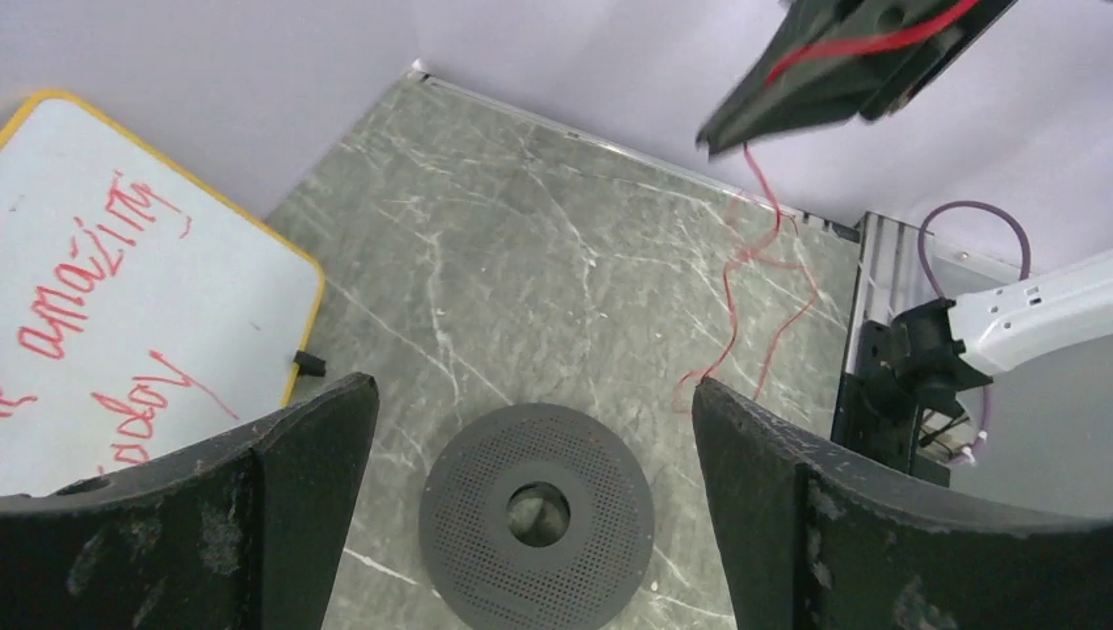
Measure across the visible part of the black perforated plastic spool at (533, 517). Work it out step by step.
Physical span ≈ 19.6 cm
Endpoints: (420, 517), (652, 517)
Apparent span = 652 − 420 = 232 px
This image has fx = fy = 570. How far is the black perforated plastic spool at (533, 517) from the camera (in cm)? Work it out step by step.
Distance = focal length × physical span ÷ apparent span = 570 × 19.6 ÷ 232 = 48.2 cm
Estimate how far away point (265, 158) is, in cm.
66.6
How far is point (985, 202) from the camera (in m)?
0.715
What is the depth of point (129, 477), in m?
0.082
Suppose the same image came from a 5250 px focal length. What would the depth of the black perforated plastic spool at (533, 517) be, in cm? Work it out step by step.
Distance = focal length × physical span ÷ apparent span = 5250 × 19.6 ÷ 232 = 443.5 cm
